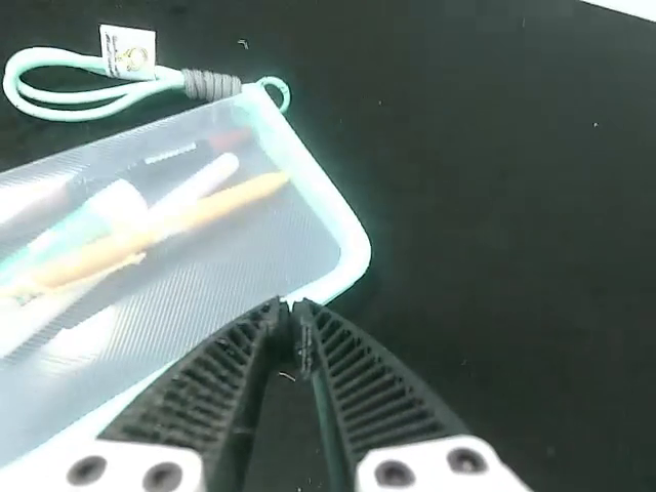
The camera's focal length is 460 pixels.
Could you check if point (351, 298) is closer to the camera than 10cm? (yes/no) No
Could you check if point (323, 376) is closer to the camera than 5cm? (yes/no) No
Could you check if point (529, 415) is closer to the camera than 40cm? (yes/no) Yes
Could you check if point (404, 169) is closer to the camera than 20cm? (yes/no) No
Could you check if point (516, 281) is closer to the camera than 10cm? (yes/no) No
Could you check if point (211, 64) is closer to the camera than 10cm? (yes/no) No
